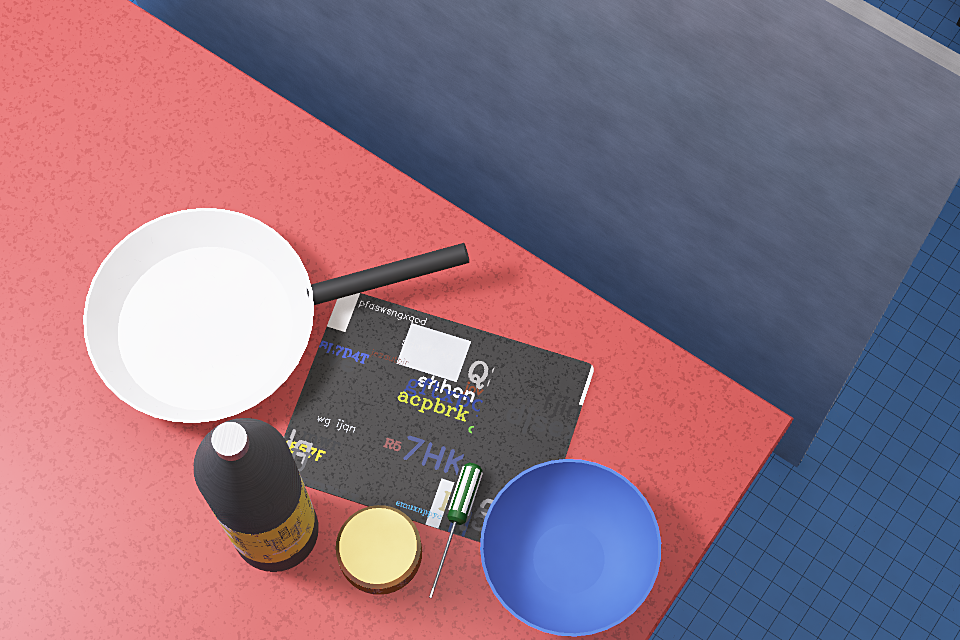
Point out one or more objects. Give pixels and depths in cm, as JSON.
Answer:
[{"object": "can", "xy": [379, 549], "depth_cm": 170.3}, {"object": "pan", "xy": [214, 312], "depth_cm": 183.1}]

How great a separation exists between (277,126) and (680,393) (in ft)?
1.765

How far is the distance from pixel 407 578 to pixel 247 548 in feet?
0.541

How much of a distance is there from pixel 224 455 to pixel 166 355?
38.6 cm

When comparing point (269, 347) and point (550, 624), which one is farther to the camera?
point (269, 347)

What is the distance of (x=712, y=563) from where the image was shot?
2644 millimetres

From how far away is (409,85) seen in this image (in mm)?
2390

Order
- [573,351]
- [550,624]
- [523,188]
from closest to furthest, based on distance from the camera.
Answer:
[550,624]
[573,351]
[523,188]

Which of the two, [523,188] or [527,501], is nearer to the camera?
[527,501]

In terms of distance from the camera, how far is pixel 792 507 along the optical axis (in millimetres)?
2674

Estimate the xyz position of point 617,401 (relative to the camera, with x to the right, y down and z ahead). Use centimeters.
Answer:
(14.3, 8.5, 179.2)

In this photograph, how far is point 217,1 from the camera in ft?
8.443

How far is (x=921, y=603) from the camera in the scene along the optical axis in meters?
2.616

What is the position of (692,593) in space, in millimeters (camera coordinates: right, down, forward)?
(325, 418, 2627)

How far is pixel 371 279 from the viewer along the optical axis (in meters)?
1.786

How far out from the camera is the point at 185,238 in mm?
1848

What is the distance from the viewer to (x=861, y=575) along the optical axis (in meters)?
2.633

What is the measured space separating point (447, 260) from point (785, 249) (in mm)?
518
